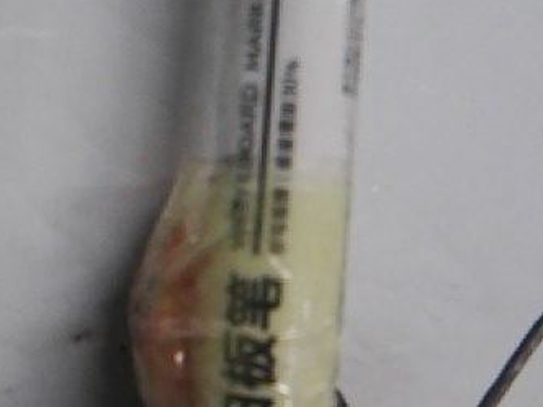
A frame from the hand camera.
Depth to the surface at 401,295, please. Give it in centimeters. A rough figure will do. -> Looks like 12 cm.
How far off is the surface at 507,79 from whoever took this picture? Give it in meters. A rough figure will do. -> About 0.12 m.
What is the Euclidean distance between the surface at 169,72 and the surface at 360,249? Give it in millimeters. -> Best guess: 38 mm.
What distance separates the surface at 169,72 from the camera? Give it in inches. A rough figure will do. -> Around 4 in.
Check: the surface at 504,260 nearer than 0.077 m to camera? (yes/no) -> no
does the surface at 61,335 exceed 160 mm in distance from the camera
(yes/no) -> no
